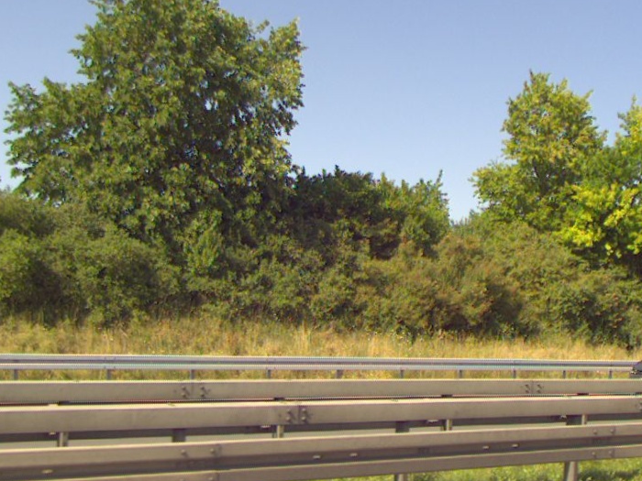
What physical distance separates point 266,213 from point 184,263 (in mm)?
3586

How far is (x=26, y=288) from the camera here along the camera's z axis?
2423 centimetres

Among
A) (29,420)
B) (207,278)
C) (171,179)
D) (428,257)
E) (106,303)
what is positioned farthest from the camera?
(428,257)

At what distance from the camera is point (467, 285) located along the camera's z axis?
31.5m

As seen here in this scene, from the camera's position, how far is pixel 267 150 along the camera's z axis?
29.3m

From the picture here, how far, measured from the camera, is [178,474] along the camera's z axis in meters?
5.97

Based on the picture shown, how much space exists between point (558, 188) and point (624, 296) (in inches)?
218

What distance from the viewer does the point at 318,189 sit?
33.0 metres

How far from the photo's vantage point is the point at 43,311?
24316mm

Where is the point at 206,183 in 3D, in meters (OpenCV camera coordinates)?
(-3.63, -1.70, 28.81)

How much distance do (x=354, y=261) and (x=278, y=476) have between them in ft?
76.9

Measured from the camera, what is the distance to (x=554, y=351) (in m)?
26.8

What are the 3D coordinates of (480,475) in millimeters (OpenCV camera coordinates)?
(1421, 2020, 7983)

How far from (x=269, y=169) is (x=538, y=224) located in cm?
1396

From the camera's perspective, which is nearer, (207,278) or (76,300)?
(76,300)

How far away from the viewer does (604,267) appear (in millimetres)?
36852

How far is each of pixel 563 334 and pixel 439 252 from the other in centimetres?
581

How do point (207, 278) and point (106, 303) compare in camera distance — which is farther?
point (207, 278)

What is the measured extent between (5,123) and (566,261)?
21.1 meters

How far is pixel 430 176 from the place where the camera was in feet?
205

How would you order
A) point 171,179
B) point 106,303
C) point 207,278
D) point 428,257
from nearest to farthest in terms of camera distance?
point 106,303
point 207,278
point 171,179
point 428,257

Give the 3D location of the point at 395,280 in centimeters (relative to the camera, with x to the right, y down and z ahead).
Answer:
(250, 132, 3067)

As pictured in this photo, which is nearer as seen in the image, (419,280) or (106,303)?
(106,303)
